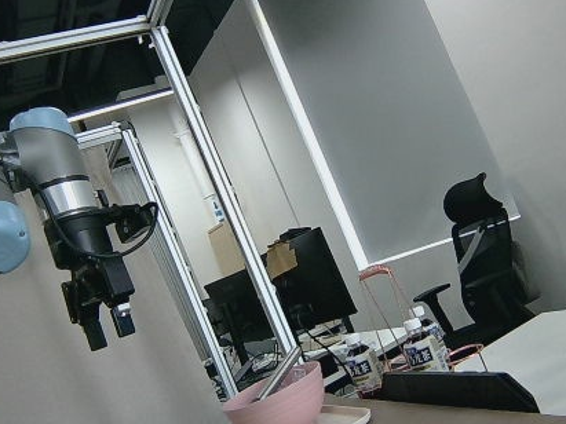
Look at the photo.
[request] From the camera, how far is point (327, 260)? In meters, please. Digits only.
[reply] 2.189
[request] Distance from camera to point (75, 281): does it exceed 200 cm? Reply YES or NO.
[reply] NO
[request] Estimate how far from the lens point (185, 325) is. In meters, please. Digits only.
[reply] 1.957
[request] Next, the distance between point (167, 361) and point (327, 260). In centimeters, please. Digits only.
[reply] 62.7
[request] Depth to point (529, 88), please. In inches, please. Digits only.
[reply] 115.1
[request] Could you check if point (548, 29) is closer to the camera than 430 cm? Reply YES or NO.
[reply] YES
